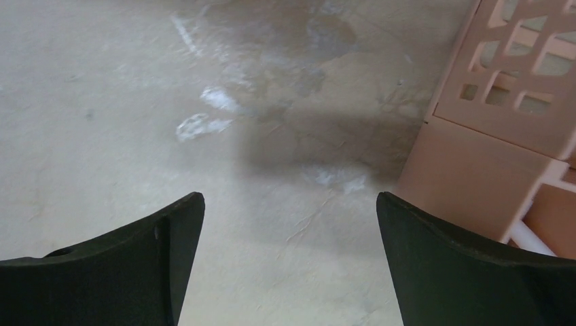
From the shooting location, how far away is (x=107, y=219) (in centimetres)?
19.4

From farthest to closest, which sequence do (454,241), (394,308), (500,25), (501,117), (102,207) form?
1. (394,308)
2. (102,207)
3. (500,25)
4. (501,117)
5. (454,241)

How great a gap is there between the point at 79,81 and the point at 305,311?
0.21m

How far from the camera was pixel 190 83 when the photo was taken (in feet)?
0.54

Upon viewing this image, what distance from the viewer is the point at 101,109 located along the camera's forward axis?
0.17 meters

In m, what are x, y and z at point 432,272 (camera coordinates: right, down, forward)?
(0.043, 0.033, 0.092)

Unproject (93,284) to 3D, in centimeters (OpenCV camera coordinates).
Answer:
(-4.6, 2.7, 6.7)

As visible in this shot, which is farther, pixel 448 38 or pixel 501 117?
pixel 448 38

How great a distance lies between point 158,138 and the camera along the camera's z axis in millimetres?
176

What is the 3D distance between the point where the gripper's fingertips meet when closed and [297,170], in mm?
37

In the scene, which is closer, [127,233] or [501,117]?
[127,233]

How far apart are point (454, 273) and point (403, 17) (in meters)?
0.13

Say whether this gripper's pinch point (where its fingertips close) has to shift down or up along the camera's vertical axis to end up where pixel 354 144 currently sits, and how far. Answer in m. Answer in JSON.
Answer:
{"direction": "up", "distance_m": 0.029}

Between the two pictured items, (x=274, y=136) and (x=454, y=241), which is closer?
(x=454, y=241)

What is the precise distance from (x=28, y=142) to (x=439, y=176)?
0.23 meters

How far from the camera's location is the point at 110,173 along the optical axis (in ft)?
0.60

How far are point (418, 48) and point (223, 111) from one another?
115mm

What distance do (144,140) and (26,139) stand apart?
0.07 metres

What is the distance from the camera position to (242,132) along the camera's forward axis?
0.18m

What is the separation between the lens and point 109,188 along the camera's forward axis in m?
0.19

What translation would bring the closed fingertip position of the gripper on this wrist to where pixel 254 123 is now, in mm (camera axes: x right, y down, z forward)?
(-21, -41, 24)

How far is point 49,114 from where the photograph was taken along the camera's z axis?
17.0cm

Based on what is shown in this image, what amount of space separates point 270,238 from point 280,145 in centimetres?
6.6

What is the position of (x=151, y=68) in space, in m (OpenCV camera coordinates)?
(-0.079, -0.055, 0.163)

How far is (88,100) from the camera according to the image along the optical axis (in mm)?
168

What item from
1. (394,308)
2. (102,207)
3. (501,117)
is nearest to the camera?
(501,117)

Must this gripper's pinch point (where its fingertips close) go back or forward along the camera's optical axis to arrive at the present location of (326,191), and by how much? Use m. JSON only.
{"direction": "forward", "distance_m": 0.040}
